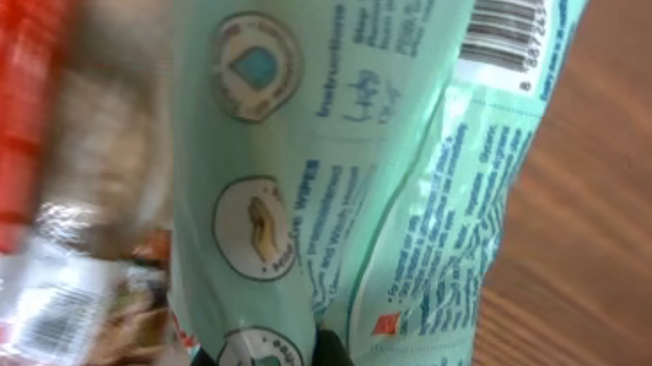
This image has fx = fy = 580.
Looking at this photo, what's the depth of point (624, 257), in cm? 22.1 cm
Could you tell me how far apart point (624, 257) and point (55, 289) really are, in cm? 19.7 cm
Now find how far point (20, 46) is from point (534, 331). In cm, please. 20.1 cm
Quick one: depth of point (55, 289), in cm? 16.7 cm
